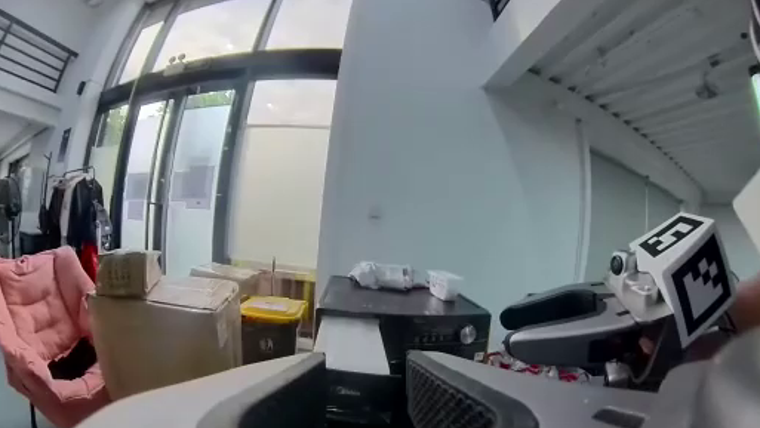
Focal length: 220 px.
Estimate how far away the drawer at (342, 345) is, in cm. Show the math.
Actual size ~ 16.9 cm
Endpoints: (316, 344), (384, 347)
Apparent size = sqrt((384 - 316)**2 + (347 - 344)**2) = 68 px
Distance from the camera = focal length * actual size / apparent size = 220 * 16.9 / 68 = 54.7 cm
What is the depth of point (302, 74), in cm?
180.2
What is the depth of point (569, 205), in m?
1.65
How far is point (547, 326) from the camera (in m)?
0.13
